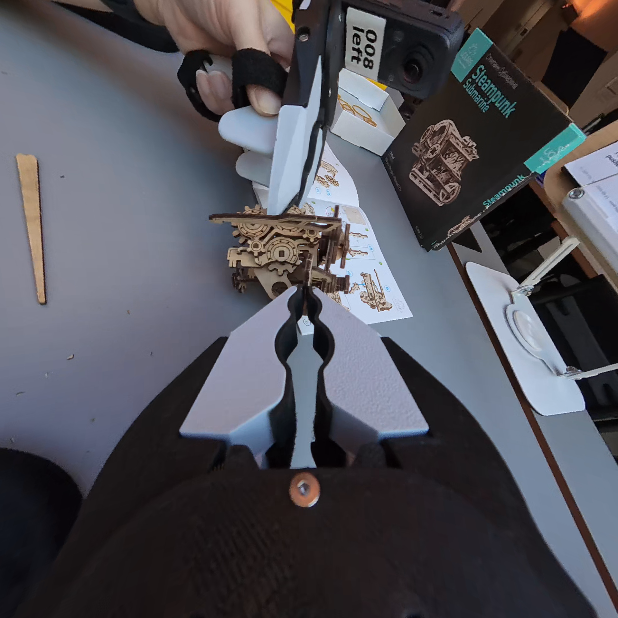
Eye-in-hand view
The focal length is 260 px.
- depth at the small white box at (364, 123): 38.2 centimetres.
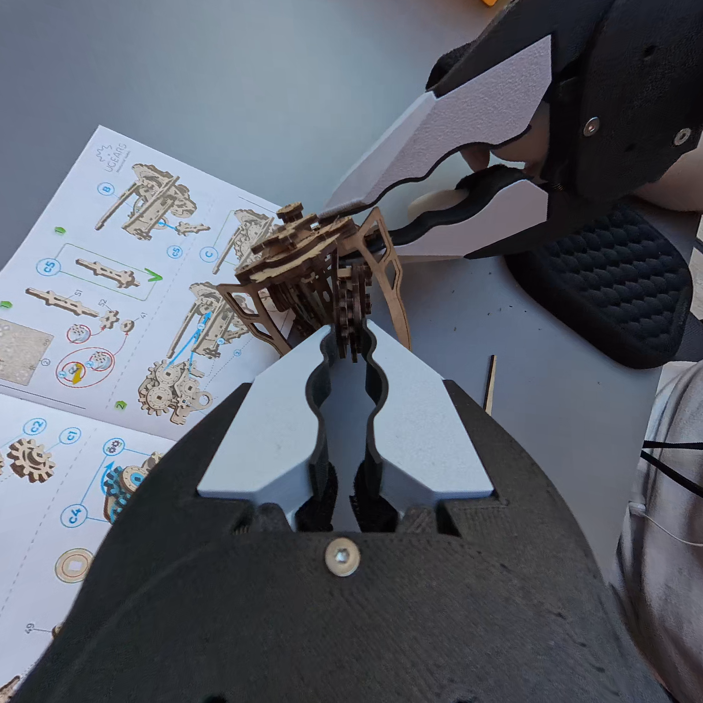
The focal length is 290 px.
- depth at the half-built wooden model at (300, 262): 11.1 centimetres.
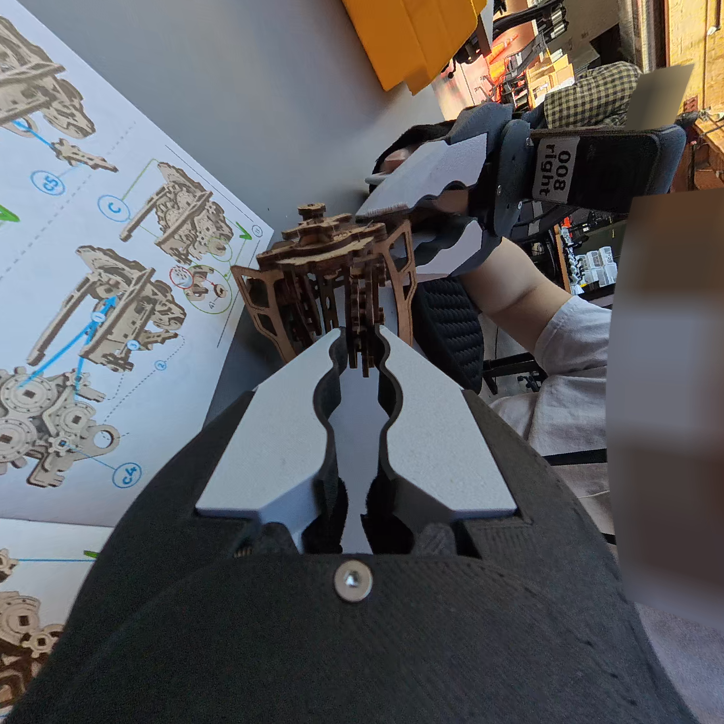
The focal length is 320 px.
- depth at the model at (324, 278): 14.9 centimetres.
